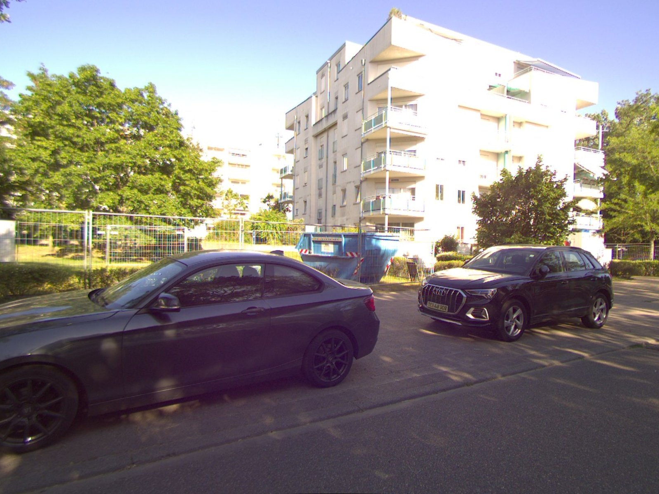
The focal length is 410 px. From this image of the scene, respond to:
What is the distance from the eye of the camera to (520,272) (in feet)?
23.1

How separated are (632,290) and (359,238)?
9.80 meters

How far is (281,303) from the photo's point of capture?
4164mm

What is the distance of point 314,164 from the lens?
39631mm

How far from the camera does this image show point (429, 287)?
7.24 m

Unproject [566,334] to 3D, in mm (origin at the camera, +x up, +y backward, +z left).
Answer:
(-1500, -7155, -4247)

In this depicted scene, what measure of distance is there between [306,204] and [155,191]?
18991 mm

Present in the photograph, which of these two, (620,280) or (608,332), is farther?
(620,280)

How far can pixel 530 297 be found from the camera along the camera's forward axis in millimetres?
6930

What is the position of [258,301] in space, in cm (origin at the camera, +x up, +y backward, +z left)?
(-53, -406, 71)

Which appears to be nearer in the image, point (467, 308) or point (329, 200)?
point (467, 308)

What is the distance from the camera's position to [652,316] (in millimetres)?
9117

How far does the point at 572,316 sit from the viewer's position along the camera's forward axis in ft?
28.7

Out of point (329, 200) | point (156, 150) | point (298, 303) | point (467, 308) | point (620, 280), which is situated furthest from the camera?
point (329, 200)

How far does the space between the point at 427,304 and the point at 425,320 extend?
859mm

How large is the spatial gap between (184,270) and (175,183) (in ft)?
75.2

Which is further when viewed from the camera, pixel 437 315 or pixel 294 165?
pixel 294 165

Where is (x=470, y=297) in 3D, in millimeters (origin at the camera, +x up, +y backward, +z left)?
(-796, -6683, -2341)

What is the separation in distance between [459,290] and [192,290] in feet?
14.1

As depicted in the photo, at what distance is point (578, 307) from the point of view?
7.80m

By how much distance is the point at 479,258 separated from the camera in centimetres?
774

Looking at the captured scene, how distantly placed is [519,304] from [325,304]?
4.09 m

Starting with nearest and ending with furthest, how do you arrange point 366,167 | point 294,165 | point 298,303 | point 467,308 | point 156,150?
point 298,303, point 467,308, point 156,150, point 366,167, point 294,165
